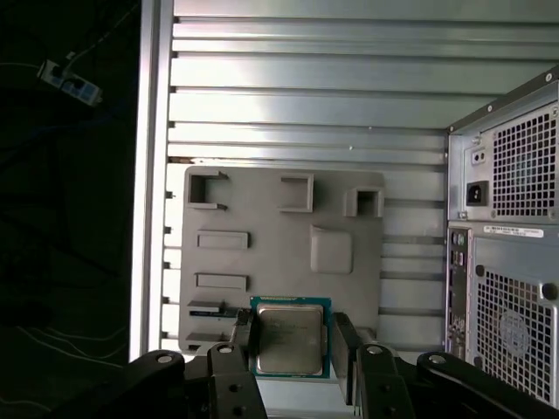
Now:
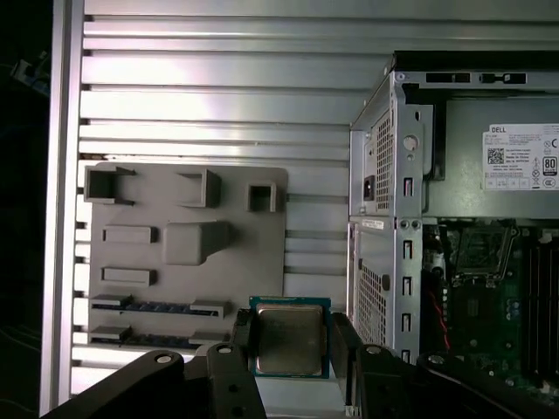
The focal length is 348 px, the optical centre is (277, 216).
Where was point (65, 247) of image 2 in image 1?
[153, 252]
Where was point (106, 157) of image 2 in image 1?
[193, 161]
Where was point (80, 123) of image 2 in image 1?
[168, 126]
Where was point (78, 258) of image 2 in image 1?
[165, 264]
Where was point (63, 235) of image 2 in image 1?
[151, 240]
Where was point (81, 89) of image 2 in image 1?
[170, 91]
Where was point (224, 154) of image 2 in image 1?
[316, 158]
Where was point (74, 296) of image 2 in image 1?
[162, 302]
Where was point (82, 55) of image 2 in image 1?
[171, 57]
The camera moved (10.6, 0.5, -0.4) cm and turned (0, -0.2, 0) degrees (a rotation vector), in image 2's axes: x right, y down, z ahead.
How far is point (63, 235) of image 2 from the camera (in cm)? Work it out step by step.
Same point in image 1: (151, 240)
Lens distortion: small
Without the rotation = (151, 240) rotated by (0, 0.2, 0) degrees = (152, 240)
Parallax in x = 152 − 63 = 89 px
Pixels from centre = 152 − 277 = -125 px
Depth = (focal length × move right − pixels from centre × move ahead) ÷ parallax = (348 × 10.6 − (-125) × (-0.4)) ÷ 89 = (3688.8 − 50) ÷ 89 = 3638.8 ÷ 89 = 40.9 cm
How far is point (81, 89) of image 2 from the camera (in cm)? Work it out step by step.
Same point in image 1: (170, 91)
Lens distortion: small
Without the rotation = (170, 91) rotated by (0, 0.2, 0) degrees = (171, 91)
Parallax in x = 171 − 81 = 90 px
Pixels from centre = 171 − 277 = -106 px
Depth = (focal length × move right − pixels from centre × move ahead) ÷ parallax = (348 × 10.6 − (-106) × (-0.4)) ÷ 90 = (3688.8 − 42.4) ÷ 90 = 3646.4 ÷ 90 = 40.5 cm
